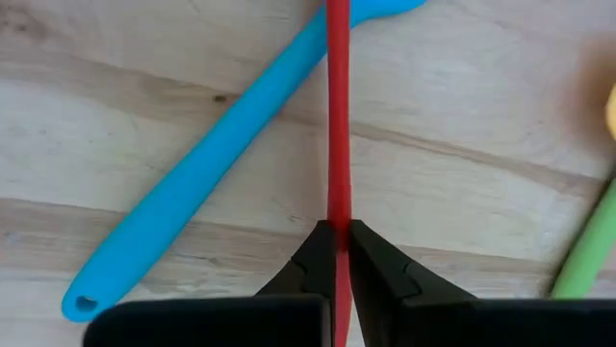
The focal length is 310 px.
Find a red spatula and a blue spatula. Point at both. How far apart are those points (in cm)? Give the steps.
Red spatula: at (337, 126), depth ≈ 10.2 cm
Blue spatula: at (207, 164), depth ≈ 9.8 cm
Difference across the image ≈ 4.3 cm
Depth difference = 10.2 - 9.8 = 0.4 cm
Distance = sqrt(difference across the image^2 + depth difference^2) = sqrt(4.3^2 + 0.4^2) = 4.3 cm
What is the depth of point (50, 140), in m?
0.10
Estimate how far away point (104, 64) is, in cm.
9.3
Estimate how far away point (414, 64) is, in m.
0.11
